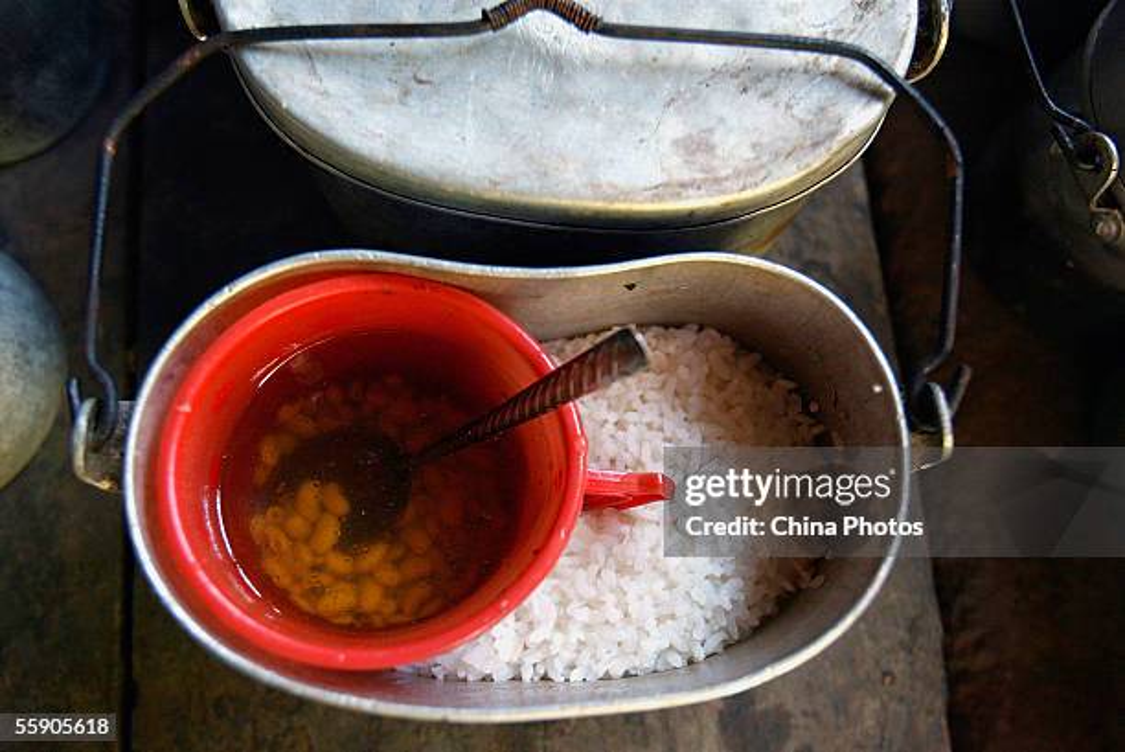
| the pot rim near (497,712) depth (from camera) | 13.3 in. |
| true width of the red plastic bowl | 3.5 in. |
| true length of the pot rim near (497,712) | 6.6 in. |
| the red bowl rim near (346,644) span across | 3.6 in. |
| the aluminum lunch pot near (568,309) estimated length | 7.5 in. |
